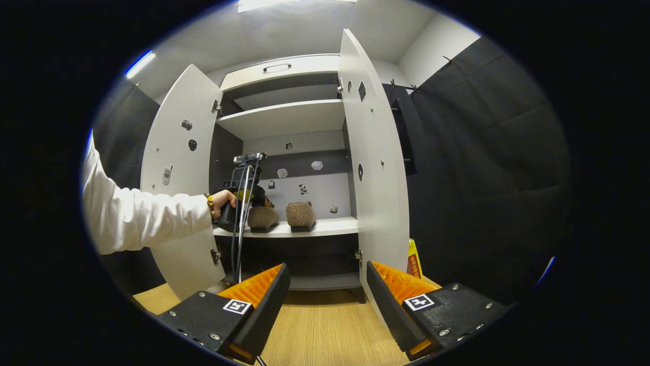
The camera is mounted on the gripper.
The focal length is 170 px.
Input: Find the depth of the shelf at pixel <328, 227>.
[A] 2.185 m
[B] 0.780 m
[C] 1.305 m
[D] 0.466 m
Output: D
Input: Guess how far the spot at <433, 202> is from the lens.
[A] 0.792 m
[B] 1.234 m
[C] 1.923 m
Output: A
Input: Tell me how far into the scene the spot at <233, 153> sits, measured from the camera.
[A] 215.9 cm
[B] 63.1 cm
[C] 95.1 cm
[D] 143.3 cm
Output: B
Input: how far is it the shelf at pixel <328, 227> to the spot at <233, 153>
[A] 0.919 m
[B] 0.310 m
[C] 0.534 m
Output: C
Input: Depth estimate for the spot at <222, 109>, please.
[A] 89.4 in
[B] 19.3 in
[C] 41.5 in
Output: B
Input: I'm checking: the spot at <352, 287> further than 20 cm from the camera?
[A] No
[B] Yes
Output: B
